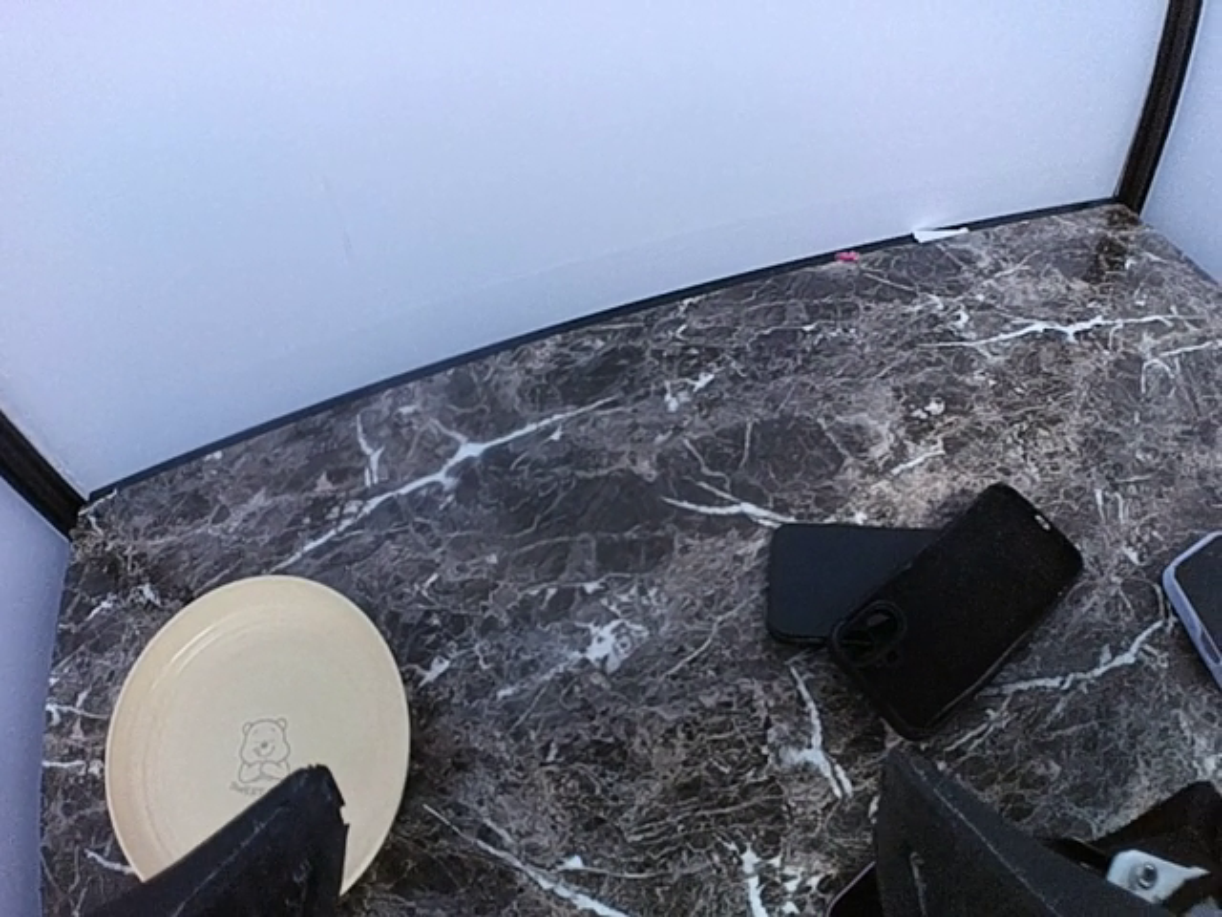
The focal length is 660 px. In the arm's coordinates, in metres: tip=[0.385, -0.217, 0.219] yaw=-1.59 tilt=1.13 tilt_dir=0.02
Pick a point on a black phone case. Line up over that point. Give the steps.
Black phone case: pixel (825, 568)
Spot straight below the gripper: (653, 885)
Offset right in the picture ≈ 0.098 m
Offset up in the picture ≈ 0.152 m
Picture right, in the arm's axes = (cos(yaw), sin(yaw)) = (cos(-1.59), sin(-1.59)) = (-0.019, -1.000)
Picture up, in the arm's axes = (-sin(yaw), cos(yaw)) = (1.000, -0.019)
Move = offset right × picture right + offset up × picture up = 0.098 × (-0.019, -1.000) + 0.152 × (1.000, -0.019) = (0.150, -0.101) m
Target = tip + move = (0.385, -0.217) + (0.150, -0.101) = (0.535, -0.318) m
Distance to move = √(0.150² + (-0.101)²) = 0.181 m
Already lined up (within 0.02 m)? 0.181 ≥ 0.02, so no
